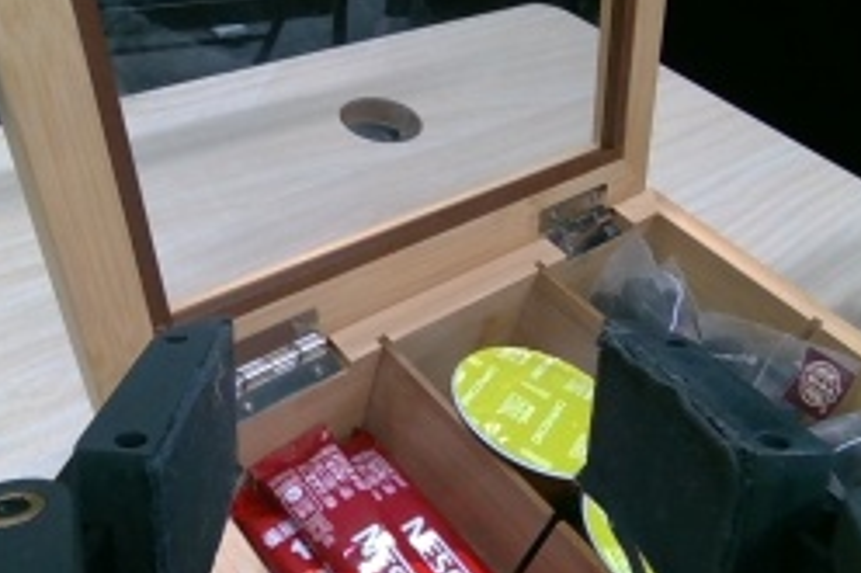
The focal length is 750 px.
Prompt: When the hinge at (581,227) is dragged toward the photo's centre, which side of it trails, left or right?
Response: Right.

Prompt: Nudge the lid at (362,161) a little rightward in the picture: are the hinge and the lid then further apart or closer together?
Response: Closer together.

